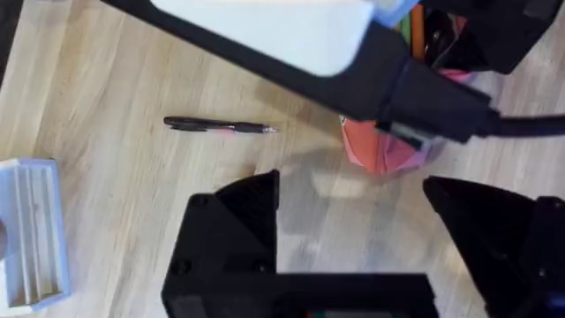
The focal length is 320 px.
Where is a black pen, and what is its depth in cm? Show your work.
Location: (221, 126)
Endpoints: (164, 123), (271, 126)
Size in the image = sqrt((271 - 164)^2 + (126 - 123)^2) = 107 px
True size: about 13.3 cm
Distance = focal length * true size / size in the image = 320 * 13.3 / 107 = 39.8 cm
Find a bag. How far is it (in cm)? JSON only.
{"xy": [380, 147], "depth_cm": 28.5}
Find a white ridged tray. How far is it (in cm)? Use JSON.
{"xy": [32, 234], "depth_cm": 40.2}
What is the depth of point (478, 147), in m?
0.322
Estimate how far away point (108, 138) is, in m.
0.421
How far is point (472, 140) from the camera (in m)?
0.324
